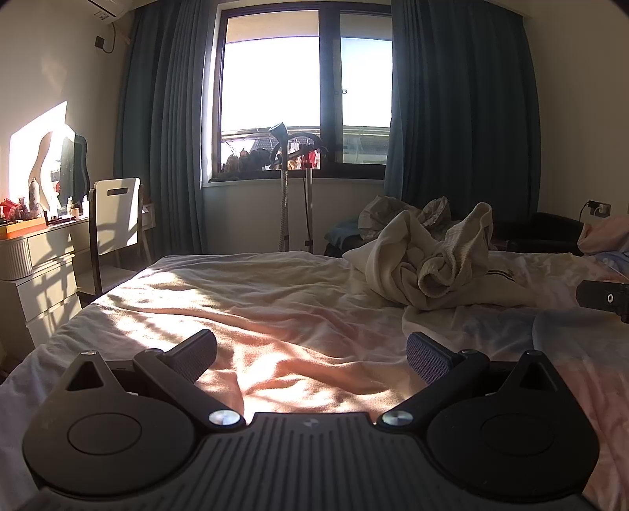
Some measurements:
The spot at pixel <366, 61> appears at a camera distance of 1.7 m.
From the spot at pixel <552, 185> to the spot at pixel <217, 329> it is 2.3 m.
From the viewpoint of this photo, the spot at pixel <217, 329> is 0.4 m away.
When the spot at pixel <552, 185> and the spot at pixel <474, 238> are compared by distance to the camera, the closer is the spot at pixel <474, 238>.
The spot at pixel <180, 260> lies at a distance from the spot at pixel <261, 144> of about 1.5 m.
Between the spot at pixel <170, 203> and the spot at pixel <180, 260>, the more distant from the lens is the spot at pixel <170, 203>.
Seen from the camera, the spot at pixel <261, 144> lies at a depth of 2.0 m.
